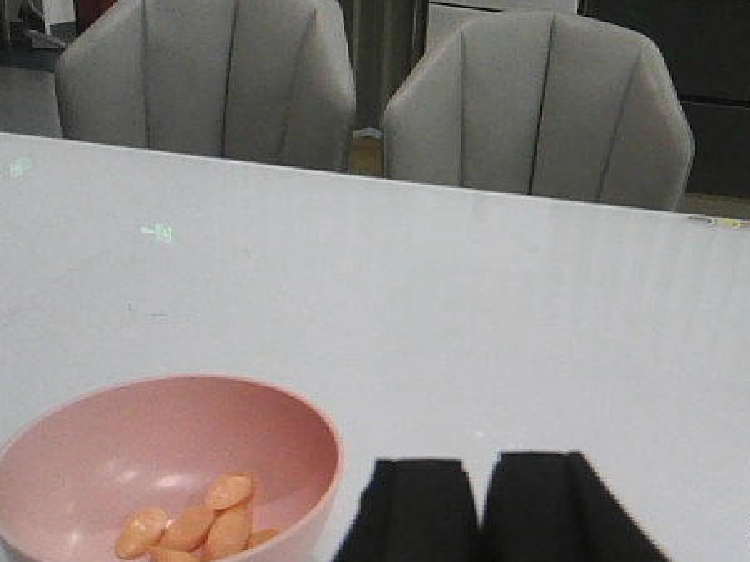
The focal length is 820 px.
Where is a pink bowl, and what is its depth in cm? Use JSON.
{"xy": [130, 446], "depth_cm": 39.8}
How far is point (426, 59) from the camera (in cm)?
133.5
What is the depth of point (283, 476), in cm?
40.5
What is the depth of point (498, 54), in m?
1.360
